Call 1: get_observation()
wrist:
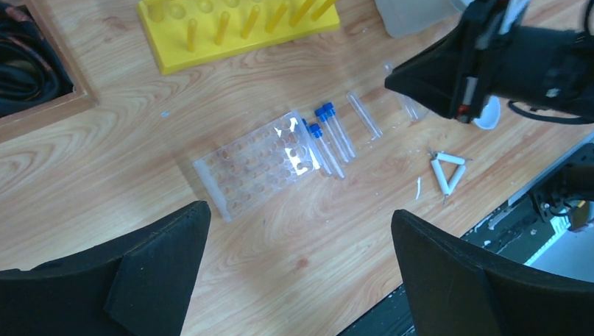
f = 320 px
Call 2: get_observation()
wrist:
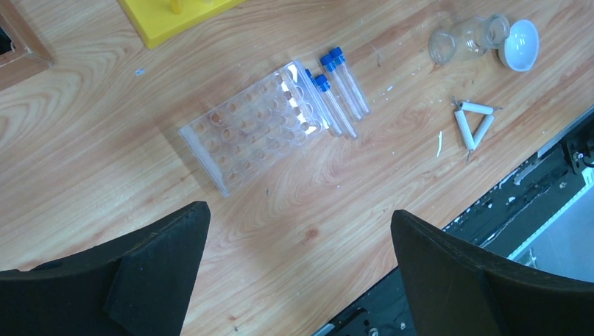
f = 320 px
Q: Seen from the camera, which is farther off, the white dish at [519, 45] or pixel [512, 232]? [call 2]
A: pixel [512, 232]
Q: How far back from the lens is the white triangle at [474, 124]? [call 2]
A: 43.4 cm
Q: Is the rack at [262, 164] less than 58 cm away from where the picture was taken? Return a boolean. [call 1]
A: true
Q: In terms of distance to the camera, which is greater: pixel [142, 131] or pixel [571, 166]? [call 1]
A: pixel [571, 166]
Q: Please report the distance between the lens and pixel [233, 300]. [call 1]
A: 38.1 cm
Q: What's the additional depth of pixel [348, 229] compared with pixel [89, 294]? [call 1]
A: 36.8 cm
